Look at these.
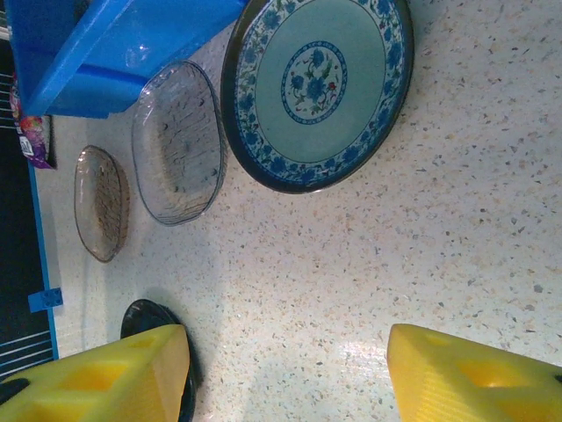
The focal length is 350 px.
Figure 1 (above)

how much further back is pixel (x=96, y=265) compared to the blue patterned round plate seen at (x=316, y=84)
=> 27.1 cm
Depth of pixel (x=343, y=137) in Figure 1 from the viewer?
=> 21.8 cm
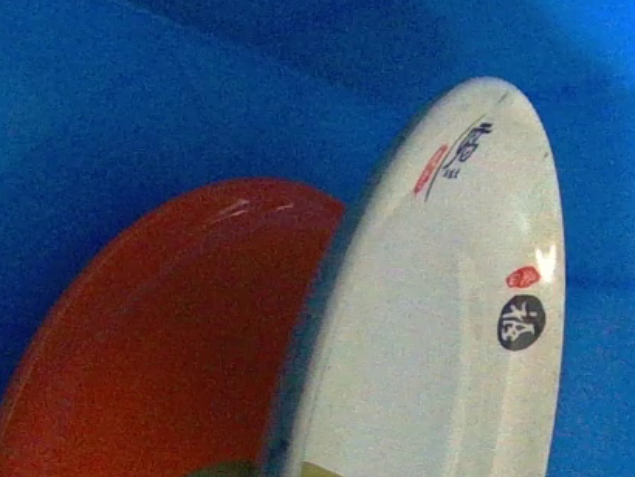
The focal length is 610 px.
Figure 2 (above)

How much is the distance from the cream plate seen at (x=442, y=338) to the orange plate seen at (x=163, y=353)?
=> 7.5 cm
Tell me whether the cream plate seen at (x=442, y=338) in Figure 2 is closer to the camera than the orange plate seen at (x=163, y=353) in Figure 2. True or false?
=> False
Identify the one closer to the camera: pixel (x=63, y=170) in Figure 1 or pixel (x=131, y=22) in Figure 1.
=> Pixel (x=131, y=22) in Figure 1
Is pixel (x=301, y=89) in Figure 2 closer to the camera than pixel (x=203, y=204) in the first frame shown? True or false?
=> True
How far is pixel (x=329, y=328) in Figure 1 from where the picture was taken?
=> 24.2 cm
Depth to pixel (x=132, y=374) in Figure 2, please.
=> 11.9 cm
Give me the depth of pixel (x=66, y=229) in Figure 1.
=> 57.3 cm
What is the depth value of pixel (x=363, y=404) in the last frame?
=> 13.2 cm
